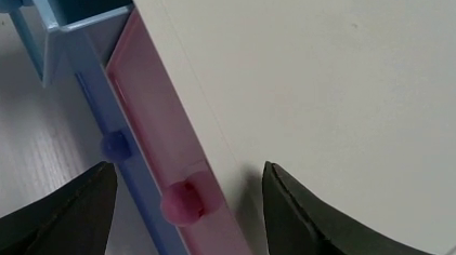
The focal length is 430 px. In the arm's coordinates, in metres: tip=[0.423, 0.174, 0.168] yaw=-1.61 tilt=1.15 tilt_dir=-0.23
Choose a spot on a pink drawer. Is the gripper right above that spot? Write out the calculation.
Pink drawer: at (195, 206)
Spot straight below the gripper: (159, 182)
Gap right in the picture ≈ 0.013 m
Gap up in the picture ≈ -0.010 m
Picture right, in the arm's axes = (cos(yaw), sin(yaw)) = (cos(-1.61), sin(-1.61)) = (-0.039, -0.999)
Picture up, in the arm's axes = (-sin(yaw), cos(yaw)) = (0.999, -0.039)
Move = gap right × picture right + gap up × picture up = 0.013 × (-0.039, -0.999) + (-0.010) × (0.999, -0.039) = (-0.010, -0.013) m
Target = tip + move = (0.423, 0.174) + (-0.010, -0.013) = (0.413, 0.161) m
Distance to move = √((-0.010)² + (-0.013)²) = 0.016 m
Lined up (within 0.02 m)? 0.016 < 0.02, so yes
